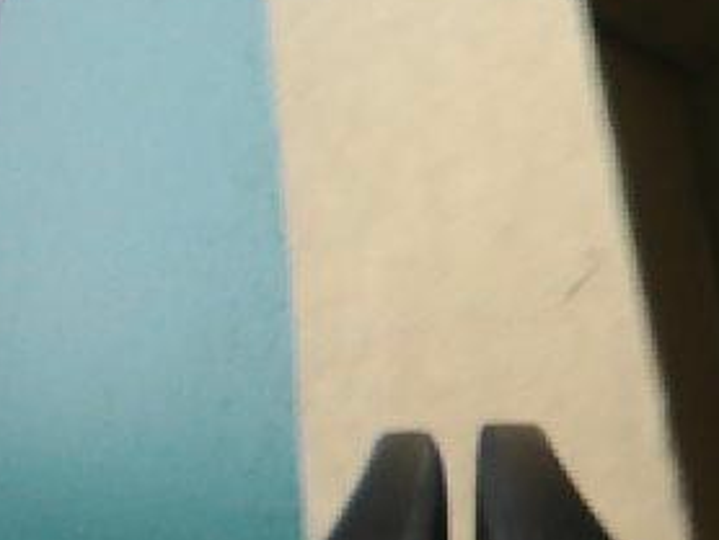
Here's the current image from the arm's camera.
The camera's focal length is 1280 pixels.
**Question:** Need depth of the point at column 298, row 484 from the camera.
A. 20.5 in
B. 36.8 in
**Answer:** A.

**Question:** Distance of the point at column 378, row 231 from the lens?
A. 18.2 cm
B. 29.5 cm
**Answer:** A.

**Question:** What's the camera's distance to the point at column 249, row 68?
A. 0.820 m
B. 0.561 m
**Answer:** B.

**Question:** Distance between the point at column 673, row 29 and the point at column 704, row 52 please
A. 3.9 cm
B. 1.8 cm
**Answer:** B.

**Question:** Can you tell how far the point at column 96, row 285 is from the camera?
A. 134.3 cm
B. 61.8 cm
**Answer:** B.

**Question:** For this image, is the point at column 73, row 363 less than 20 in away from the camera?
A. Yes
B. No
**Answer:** B.

